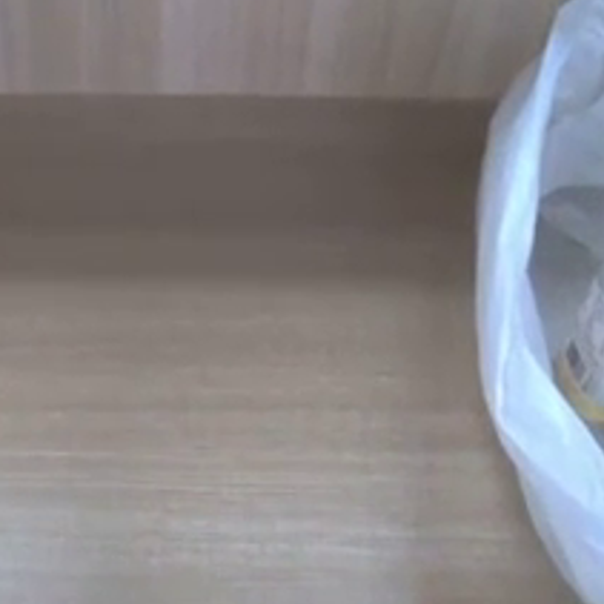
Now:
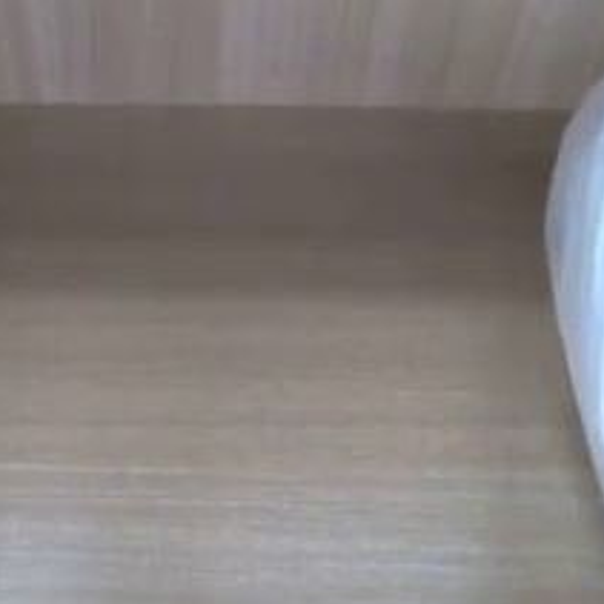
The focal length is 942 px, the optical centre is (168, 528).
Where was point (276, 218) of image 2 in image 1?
[211, 207]
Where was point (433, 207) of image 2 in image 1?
[369, 196]
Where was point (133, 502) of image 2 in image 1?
[52, 485]
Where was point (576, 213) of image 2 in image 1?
[491, 198]
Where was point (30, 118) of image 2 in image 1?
out of view
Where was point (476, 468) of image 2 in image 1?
[395, 451]
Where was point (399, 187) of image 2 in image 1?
[336, 176]
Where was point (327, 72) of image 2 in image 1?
[267, 63]
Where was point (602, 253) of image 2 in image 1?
[506, 236]
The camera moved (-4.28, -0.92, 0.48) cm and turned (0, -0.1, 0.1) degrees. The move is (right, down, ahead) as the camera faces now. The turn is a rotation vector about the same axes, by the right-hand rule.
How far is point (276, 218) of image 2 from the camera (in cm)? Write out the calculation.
Match in image 1: (211, 207)
Lens distortion: small
Without the rotation = (211, 207) rotated by (0, 0.1, -0.1) degrees = (212, 207)
Shift in x = 212 - 276 = -64 px
Pixels from centre = 212 - 168 = 44 px
Depth = (focal length × move right - pixels from centre × move ahead) / shift = (942 × (-4.28) - 44 × 0.48) / (-64) = (-4031.76 - 21.12) / (-64) = -4052.88 / (-64) = 63.3 cm
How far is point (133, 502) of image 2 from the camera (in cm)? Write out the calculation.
Match in image 1: (52, 485)
Lens distortion: small
Without the rotation = (52, 485) rotated by (0, 0.1, -0.1) degrees = (54, 485)
Shift in x = 54 - 133 = -79 px
Pixels from centre = 54 - 168 = -114 px
Depth = (focal length × move right - pixels from centre × move ahead) / shift = (942 × (-4.28) - (-114) × 0.48) / (-79) = (-4031.76 - (-54.72)) / (-79) = -3977.04 / (-79) = 50.3 cm
